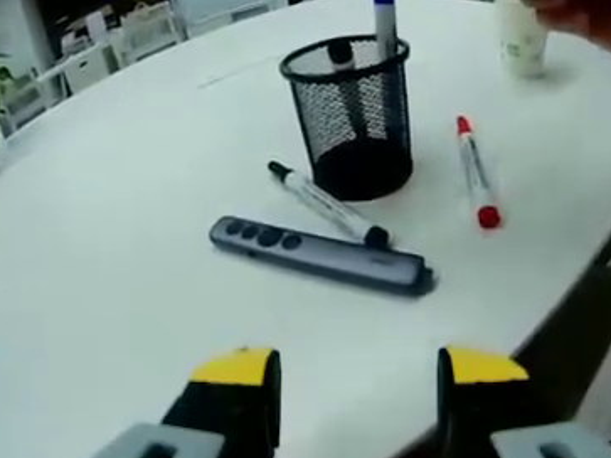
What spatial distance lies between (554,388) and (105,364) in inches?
14.28

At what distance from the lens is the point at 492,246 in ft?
0.636

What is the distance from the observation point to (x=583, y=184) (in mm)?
203

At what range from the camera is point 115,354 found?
20.3 cm

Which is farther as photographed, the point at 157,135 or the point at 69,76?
the point at 69,76

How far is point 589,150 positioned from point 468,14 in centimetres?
57.9

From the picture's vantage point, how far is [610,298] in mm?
260

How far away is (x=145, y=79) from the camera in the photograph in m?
0.736

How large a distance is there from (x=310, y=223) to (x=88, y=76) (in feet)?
10.499

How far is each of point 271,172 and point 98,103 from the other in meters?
0.671

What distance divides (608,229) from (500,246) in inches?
3.23

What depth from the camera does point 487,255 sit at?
0.191 meters

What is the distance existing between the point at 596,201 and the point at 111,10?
6154mm

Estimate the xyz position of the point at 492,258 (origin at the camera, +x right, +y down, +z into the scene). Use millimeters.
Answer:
(109, 20, 189)

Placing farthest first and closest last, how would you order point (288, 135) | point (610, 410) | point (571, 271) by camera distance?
point (288, 135) > point (610, 410) > point (571, 271)

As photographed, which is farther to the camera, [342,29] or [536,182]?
[342,29]

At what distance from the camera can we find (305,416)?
0.154m

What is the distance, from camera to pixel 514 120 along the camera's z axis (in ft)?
0.925

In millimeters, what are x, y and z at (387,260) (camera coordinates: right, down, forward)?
(46, 18, 194)

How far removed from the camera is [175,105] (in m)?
0.521

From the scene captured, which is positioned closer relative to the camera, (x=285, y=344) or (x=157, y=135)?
(x=285, y=344)

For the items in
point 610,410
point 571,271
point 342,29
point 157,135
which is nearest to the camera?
point 571,271

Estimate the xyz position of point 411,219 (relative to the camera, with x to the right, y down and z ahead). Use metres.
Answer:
(0.070, -0.005, 0.229)
